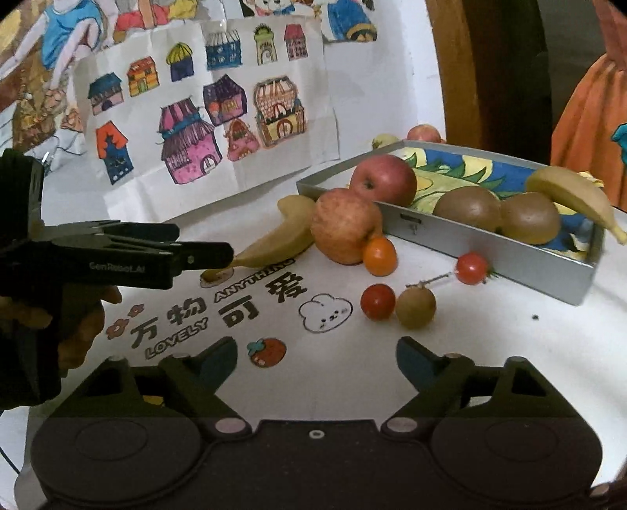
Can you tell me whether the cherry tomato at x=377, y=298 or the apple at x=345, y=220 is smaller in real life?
cherry tomato

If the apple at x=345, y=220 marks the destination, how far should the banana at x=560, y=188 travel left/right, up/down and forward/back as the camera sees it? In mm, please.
188 to the left / 31 down / 50 forward

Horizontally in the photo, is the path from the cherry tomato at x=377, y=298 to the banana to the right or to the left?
right

